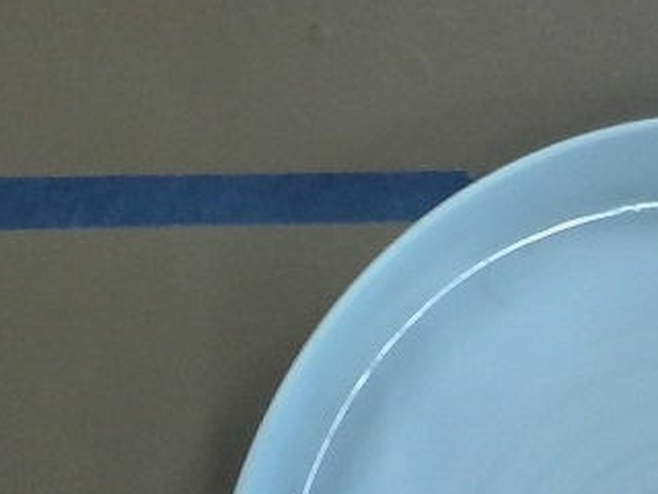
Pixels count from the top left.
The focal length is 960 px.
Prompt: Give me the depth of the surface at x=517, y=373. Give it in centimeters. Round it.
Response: Depth: 18 cm.

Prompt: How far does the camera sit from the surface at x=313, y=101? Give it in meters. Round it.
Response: Its depth is about 0.18 m.

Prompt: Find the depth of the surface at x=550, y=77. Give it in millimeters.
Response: 190 mm, roughly.

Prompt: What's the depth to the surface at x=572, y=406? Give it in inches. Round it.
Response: Roughly 7 in.

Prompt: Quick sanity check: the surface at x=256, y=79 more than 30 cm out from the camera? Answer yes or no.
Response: no

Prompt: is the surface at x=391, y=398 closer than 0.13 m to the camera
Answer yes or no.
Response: no

